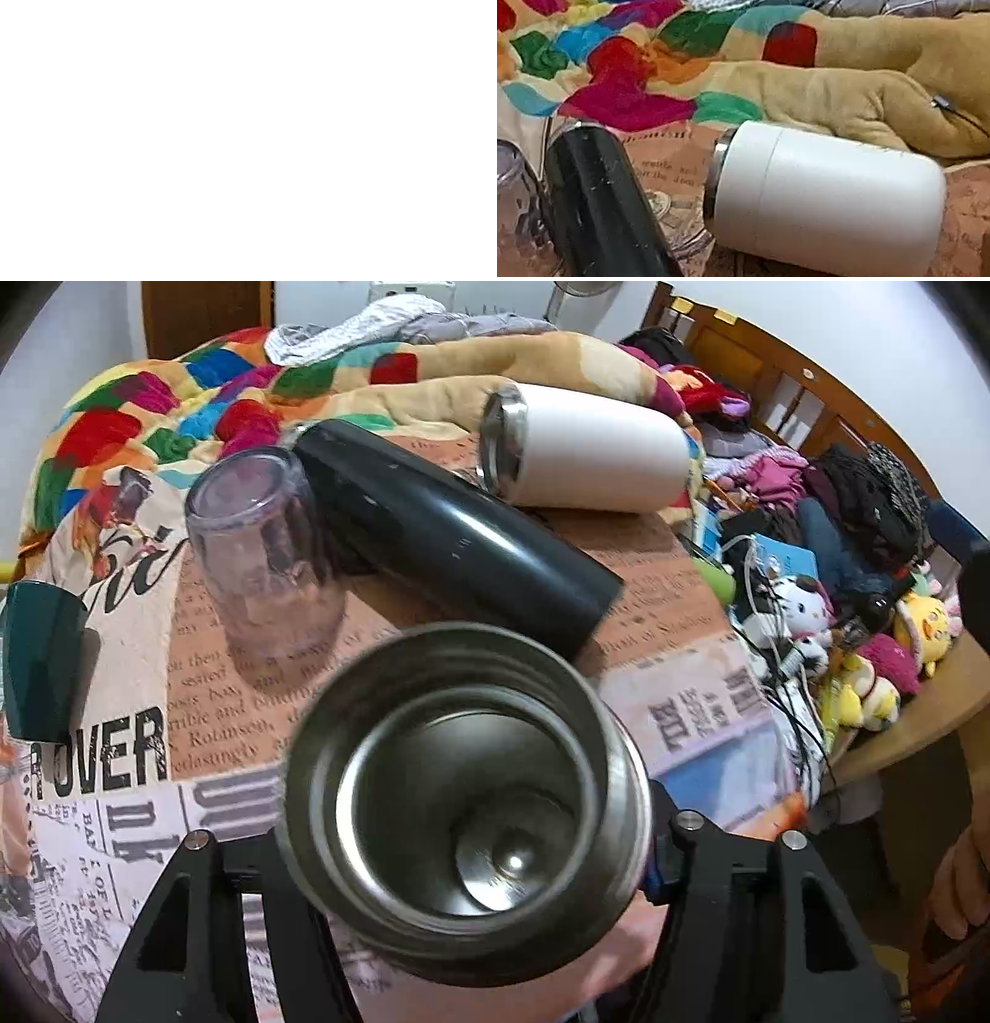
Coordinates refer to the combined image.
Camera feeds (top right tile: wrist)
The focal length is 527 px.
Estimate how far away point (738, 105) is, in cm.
68.5
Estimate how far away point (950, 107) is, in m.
0.616
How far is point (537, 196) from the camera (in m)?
0.319
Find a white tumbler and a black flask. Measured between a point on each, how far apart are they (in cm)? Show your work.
White tumbler: at (825, 214), depth ≈ 29.3 cm
Black flask: at (630, 261), depth ≈ 26.9 cm
Difference across the image ≈ 10.9 cm
Depth difference = 29.3 − 26.9 = 2.4 cm
Distance = √(difference across the image² + depth difference²) = √(10.9² + 2.4²) = 11.2 cm
